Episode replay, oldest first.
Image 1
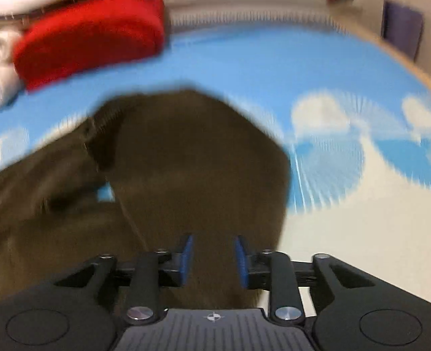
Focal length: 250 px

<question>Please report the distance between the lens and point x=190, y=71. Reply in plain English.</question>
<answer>Approximately 0.559 m.</answer>
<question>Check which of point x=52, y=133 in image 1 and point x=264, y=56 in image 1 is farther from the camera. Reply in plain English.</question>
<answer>point x=264, y=56 in image 1</answer>
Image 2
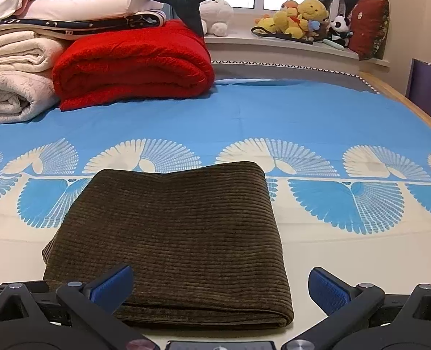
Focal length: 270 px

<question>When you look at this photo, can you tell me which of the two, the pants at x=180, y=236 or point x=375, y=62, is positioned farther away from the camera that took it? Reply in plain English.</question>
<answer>point x=375, y=62</answer>
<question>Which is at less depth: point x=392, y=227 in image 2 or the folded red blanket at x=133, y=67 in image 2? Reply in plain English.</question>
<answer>Point x=392, y=227 in image 2 is closer to the camera.</answer>
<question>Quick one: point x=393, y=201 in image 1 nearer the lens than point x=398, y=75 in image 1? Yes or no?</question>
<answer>yes</answer>
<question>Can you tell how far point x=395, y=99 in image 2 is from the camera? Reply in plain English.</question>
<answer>It's roughly 1.003 m from the lens.</answer>
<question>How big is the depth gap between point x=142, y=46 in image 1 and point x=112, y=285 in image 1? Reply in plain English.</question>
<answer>By about 0.577 m.</answer>
